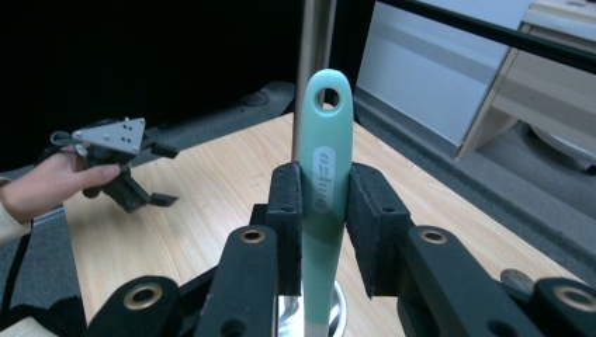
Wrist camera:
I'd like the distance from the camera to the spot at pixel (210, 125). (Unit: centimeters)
168.4 cm
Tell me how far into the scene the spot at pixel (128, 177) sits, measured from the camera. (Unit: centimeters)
42.1 cm
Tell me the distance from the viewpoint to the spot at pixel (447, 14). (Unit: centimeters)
103.0 cm
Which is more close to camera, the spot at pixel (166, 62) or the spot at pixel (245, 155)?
the spot at pixel (245, 155)
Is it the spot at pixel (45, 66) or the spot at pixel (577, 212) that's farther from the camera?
the spot at pixel (577, 212)
